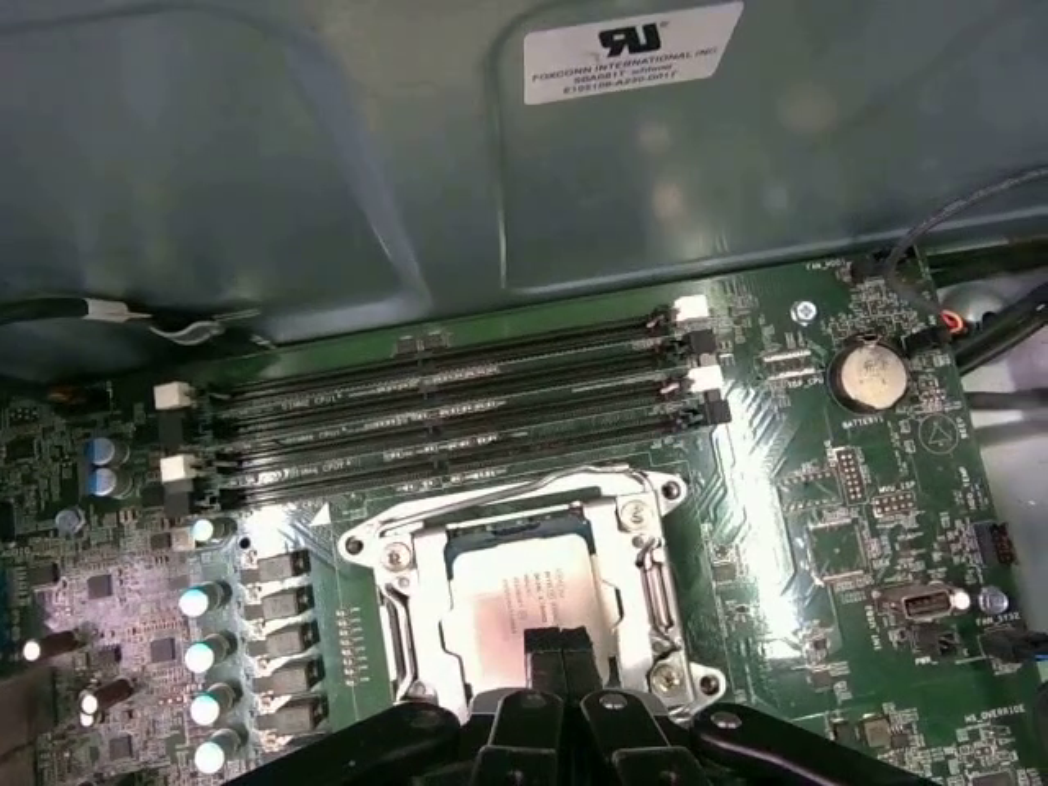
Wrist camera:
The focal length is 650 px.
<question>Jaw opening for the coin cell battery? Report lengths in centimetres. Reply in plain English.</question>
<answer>Looks like 2.2 cm.</answer>
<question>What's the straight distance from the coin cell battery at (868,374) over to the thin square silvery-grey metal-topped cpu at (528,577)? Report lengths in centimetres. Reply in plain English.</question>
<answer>About 11.7 cm.</answer>
